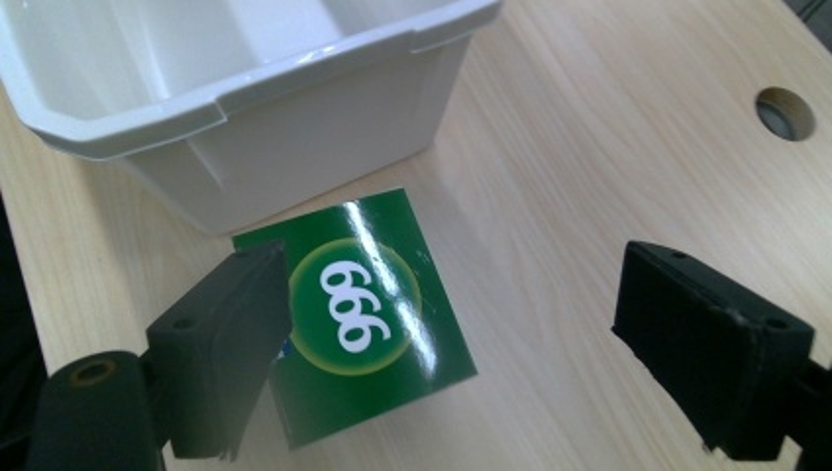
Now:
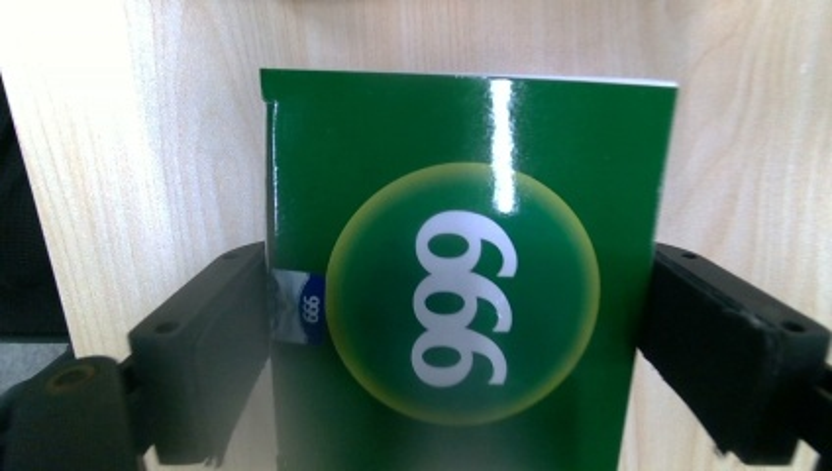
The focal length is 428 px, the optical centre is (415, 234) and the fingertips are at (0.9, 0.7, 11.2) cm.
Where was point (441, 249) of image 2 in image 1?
[333, 281]
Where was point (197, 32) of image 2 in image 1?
[174, 270]
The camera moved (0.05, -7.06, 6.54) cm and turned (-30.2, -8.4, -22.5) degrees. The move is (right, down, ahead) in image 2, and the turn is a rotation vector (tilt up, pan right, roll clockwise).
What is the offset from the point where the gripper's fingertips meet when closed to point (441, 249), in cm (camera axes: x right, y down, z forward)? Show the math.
Match in image 1: (333, 281)
Lens distortion: small
With the camera's turn undone = (333, 281) rotated by (30.2, 8.4, 22.5) degrees = (426, 24)
Shift in y = 24 - 249 = -225 px
Pixels from centre = 24 - 234 = -210 px
Depth = (focal length * move down - pixels from centre * move ahead) / shift = (428 * (-7.06) - (-210) * 6.54) / (-225) = (-3021.68 - (-1373.4)) / (-225) = -1648.28 / (-225) = 7.3 cm
Right of the camera = (x - centre x) * depth / focal length = (441 - 415) * 7.3 / 428 = 0.4 cm
Down from the camera = (y - centre y) * depth / focal length = (249 - 234) * 7.3 / 428 = 0.3 cm
From the fingertips = (right, down, depth) - fingertips = (0.4, 0.3, 7.3) - (0.9, 0.7, 11.2) = (-0.5, -0.4, -3.9) cm
Is that point where the fingertips would close? maybe
